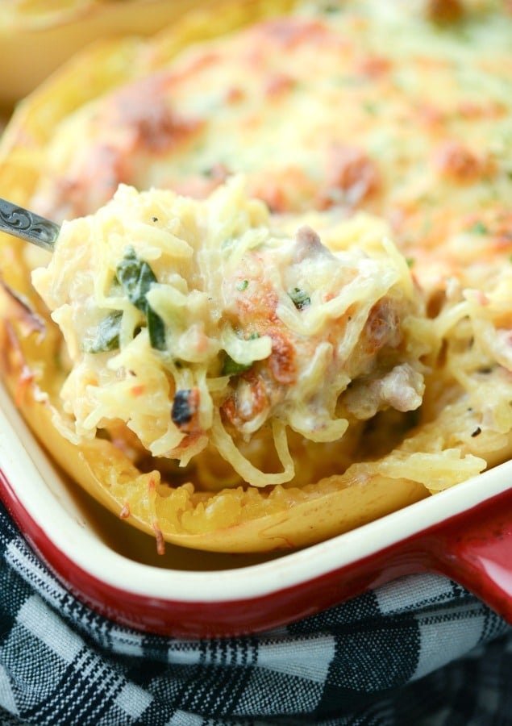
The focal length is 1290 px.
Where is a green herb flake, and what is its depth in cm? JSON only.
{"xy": [138, 293], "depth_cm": 26.9}
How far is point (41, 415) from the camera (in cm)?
30.4
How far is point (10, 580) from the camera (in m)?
0.29
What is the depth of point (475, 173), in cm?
34.3
